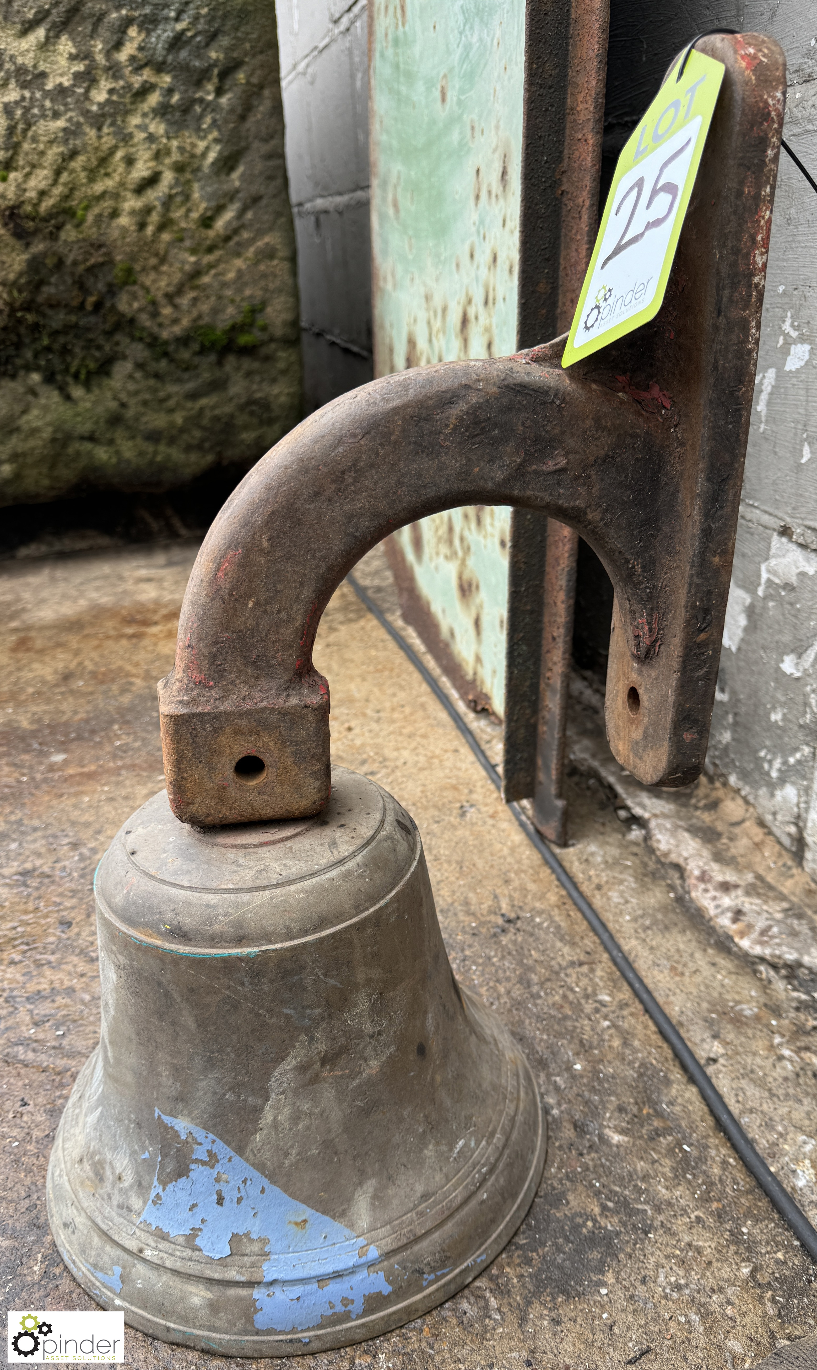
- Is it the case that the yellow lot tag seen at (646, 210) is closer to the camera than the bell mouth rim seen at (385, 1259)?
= Yep
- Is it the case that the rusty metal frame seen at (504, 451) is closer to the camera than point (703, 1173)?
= Yep
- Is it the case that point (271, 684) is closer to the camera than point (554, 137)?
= Yep
